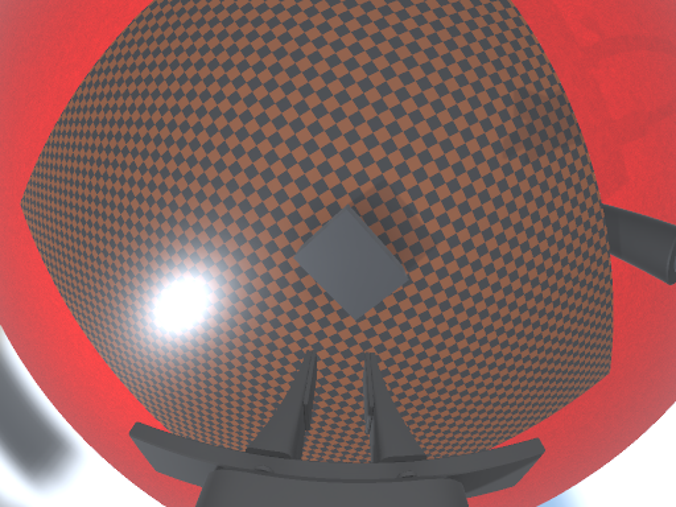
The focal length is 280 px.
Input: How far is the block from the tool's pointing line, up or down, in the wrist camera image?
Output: 0.3 centimetres up
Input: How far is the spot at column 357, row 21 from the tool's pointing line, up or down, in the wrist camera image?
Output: 20.4 centimetres up
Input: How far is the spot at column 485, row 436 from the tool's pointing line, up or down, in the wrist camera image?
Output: 27.7 centimetres down
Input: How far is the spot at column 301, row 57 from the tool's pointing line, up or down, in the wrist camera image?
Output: 17.0 centimetres up
